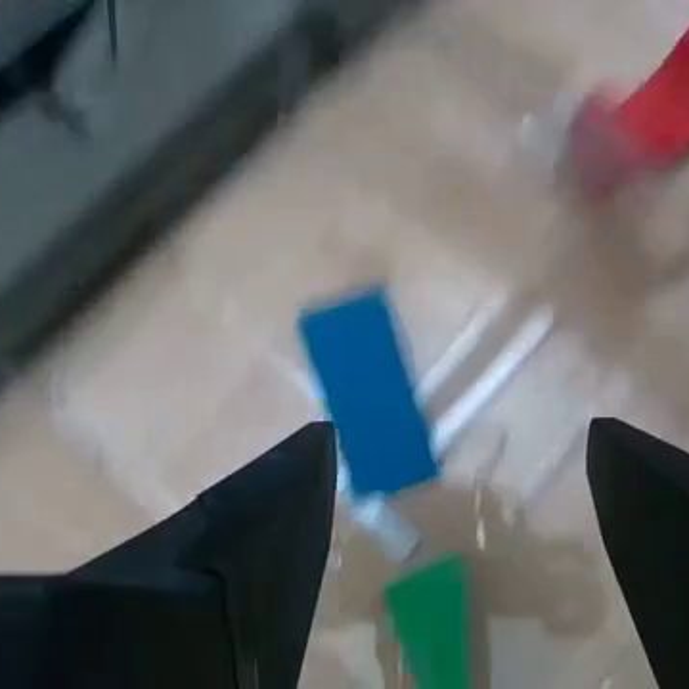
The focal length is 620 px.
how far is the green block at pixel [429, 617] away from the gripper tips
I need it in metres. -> About 0.095 m from the green block at pixel [429, 617].
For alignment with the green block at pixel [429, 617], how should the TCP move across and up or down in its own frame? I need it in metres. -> The sideways and vertical offset from the gripper's axis to the green block at pixel [429, 617] is 0.003 m left and 0.082 m down.
